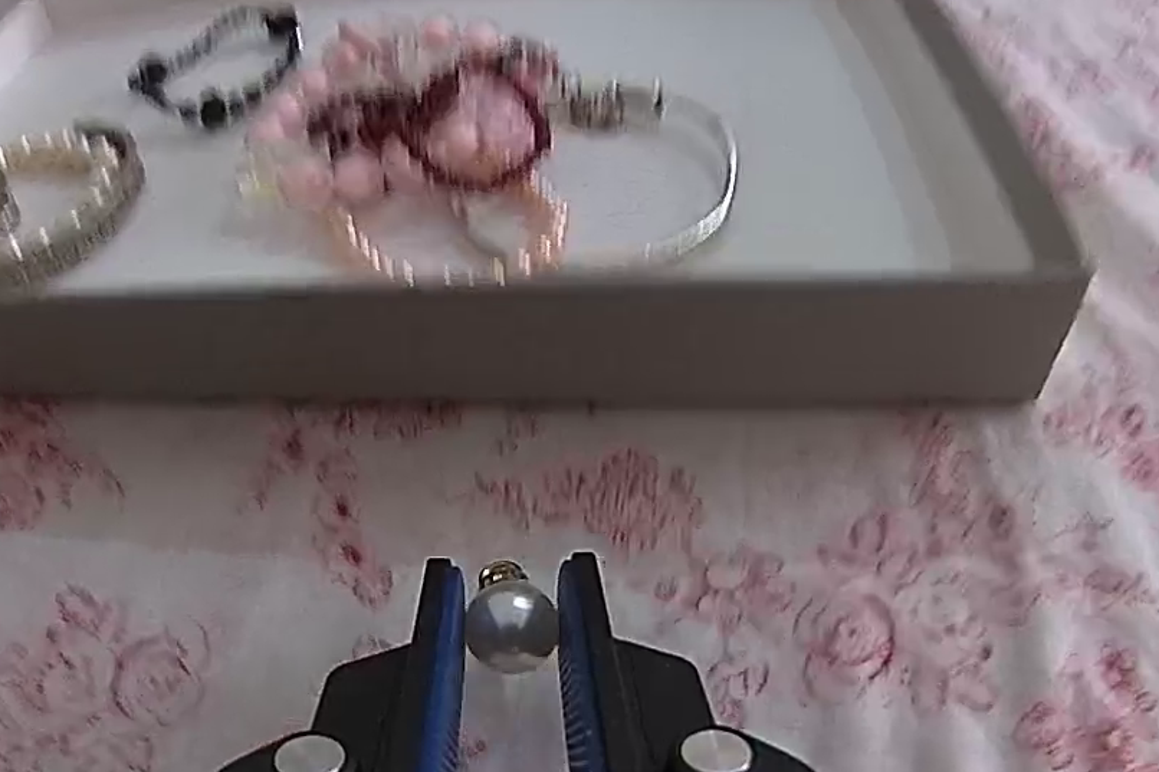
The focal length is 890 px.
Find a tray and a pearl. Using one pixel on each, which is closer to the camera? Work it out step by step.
Tray: pixel (828, 68), depth ≈ 23.4 cm
Pearl: pixel (509, 620), depth ≈ 11.5 cm
Compare the depths: 11.5 < 23.4
Answer: pearl
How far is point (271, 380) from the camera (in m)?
0.164
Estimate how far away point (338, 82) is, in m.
0.238
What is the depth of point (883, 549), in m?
0.138
